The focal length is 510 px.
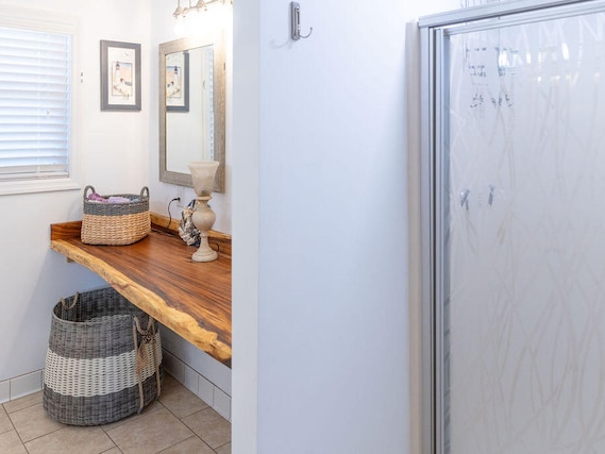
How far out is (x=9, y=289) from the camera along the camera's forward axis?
249cm

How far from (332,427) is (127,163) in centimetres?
203

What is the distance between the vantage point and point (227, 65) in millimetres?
2249

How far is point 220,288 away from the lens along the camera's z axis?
1.83 metres

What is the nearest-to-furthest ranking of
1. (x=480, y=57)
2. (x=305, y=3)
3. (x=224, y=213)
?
(x=305, y=3)
(x=480, y=57)
(x=224, y=213)

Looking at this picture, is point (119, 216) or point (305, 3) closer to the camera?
point (305, 3)

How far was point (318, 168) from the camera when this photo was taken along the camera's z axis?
1.21 m

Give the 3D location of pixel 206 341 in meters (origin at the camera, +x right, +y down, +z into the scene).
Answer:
(-0.26, 0.31, 1.40)

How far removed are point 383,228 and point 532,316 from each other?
448 millimetres

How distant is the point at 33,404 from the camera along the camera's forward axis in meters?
2.50

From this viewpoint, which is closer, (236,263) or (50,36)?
(236,263)

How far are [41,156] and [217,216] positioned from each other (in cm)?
95

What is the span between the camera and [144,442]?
221 cm

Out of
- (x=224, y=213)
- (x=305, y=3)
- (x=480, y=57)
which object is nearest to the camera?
(x=305, y=3)

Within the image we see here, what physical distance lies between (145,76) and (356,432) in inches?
86.8

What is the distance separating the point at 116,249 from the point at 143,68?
1.03 metres

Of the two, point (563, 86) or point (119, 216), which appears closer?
point (563, 86)

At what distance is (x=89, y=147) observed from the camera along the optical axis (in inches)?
105

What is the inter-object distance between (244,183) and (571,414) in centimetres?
101

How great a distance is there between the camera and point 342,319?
1.31 meters

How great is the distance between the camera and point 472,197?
1.43 m

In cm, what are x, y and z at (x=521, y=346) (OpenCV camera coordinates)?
(58, 32, 137)

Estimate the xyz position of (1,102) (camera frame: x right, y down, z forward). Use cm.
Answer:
(-141, -58, 240)
